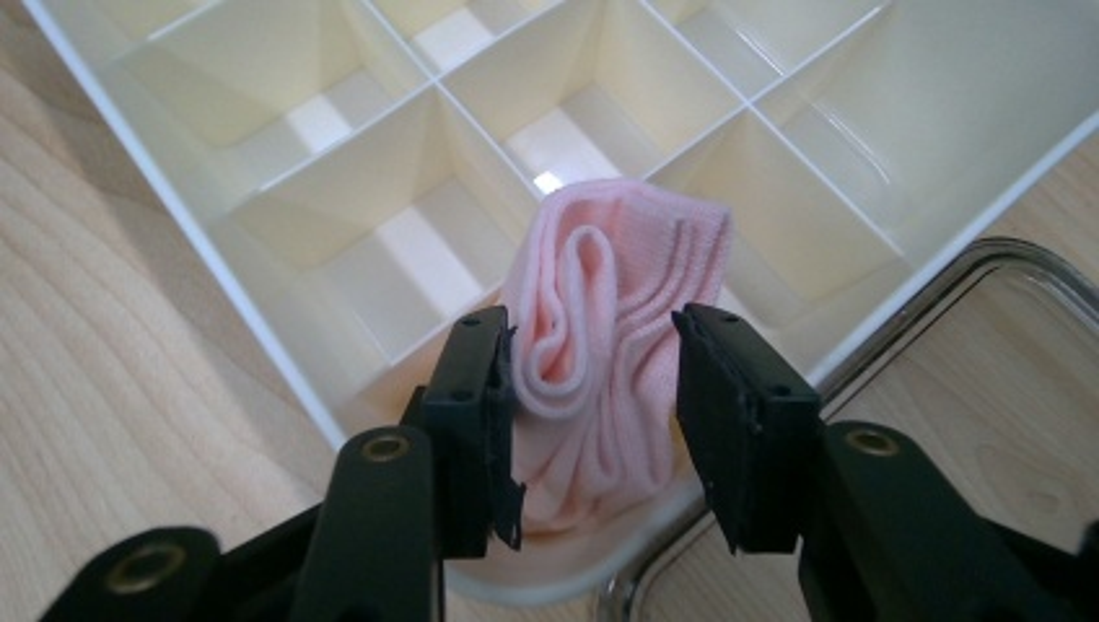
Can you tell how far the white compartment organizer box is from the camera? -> About 0.161 m
